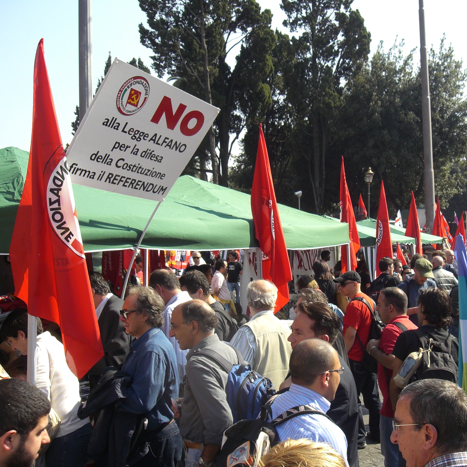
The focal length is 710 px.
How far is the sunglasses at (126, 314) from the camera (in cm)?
353.0
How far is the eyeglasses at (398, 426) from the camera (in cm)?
183.0
